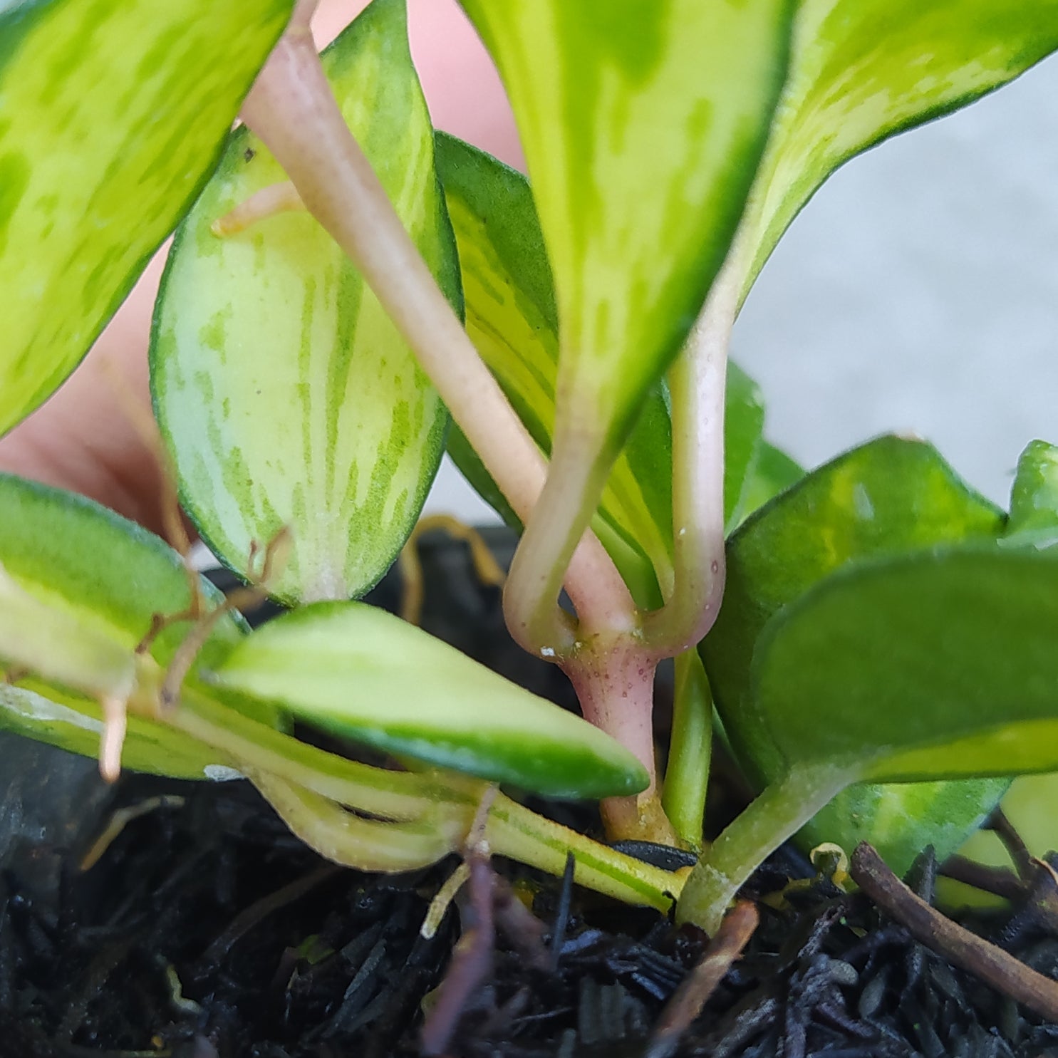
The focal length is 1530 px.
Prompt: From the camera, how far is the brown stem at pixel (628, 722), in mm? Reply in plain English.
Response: The distance from the camera to the brown stem at pixel (628, 722) is 115 mm.

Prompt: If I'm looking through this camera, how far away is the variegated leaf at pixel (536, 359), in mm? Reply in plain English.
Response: From where the picture was taken, the variegated leaf at pixel (536, 359) is about 123 mm away.

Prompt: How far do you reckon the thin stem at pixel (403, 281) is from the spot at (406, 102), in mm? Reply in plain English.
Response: The direct distance between the thin stem at pixel (403, 281) and the spot at (406, 102) works out to 21 mm.

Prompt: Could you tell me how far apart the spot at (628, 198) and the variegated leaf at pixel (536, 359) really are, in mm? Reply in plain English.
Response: Measured in 3D, the distance from the spot at (628, 198) to the variegated leaf at pixel (536, 359) is 39 mm.

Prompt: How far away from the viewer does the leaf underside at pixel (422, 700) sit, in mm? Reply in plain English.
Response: The depth at the leaf underside at pixel (422, 700) is 85 mm.

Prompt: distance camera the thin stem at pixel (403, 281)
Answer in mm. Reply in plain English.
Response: In camera coordinates, the thin stem at pixel (403, 281) has a depth of 101 mm.

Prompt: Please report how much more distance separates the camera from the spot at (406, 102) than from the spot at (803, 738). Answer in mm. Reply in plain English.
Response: The extra depth of the spot at (406, 102) over the spot at (803, 738) is 22 mm.

